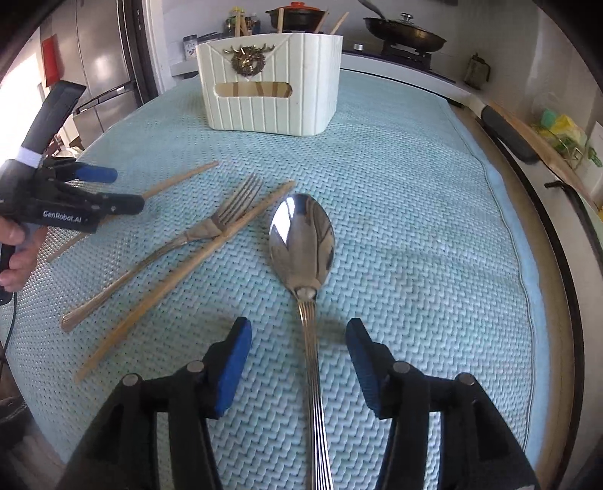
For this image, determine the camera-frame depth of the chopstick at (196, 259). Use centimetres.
about 14.2cm

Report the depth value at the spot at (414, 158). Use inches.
about 8.9in

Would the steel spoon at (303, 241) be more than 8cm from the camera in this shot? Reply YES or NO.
YES

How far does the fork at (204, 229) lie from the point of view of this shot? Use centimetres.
about 16.0cm

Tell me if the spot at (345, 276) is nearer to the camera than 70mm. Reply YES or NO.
NO

